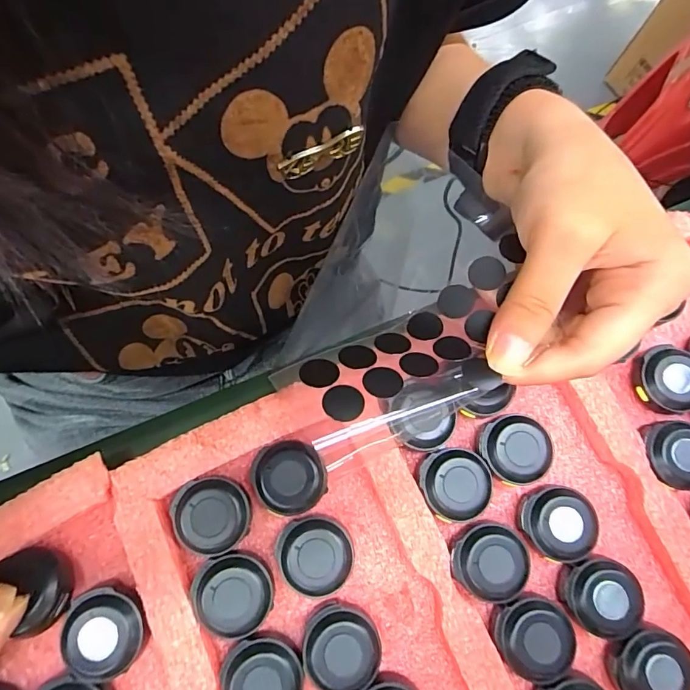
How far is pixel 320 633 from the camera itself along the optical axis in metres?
0.17

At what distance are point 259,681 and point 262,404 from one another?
0.329ft

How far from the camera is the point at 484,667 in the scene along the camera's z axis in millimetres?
174

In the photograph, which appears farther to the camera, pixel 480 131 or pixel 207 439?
pixel 480 131

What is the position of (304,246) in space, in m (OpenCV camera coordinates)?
(-0.021, -0.052, 0.243)

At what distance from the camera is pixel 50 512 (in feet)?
0.58

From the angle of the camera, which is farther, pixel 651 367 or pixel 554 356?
pixel 651 367

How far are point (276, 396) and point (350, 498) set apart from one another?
2.09 inches

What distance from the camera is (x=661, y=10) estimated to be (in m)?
1.08

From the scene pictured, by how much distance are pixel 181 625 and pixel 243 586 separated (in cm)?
2.6

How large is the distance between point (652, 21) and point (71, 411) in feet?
4.83

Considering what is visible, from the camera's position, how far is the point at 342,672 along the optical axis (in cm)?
16.8

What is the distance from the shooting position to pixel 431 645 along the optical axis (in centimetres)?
18.3

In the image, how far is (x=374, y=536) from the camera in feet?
0.63

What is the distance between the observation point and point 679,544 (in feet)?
0.62

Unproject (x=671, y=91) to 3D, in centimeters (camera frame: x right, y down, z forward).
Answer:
(53.5, -41.5, 75.4)

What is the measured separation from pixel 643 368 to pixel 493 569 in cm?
11.4

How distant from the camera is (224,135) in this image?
154mm

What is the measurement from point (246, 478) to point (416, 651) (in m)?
0.10

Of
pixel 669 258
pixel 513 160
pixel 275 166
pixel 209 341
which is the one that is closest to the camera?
pixel 669 258

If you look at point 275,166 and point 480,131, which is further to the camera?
point 480,131

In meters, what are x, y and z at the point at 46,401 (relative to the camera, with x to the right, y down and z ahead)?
(-0.235, 0.045, 0.362)

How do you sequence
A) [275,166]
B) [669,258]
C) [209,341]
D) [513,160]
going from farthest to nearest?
[209,341] → [513,160] → [275,166] → [669,258]
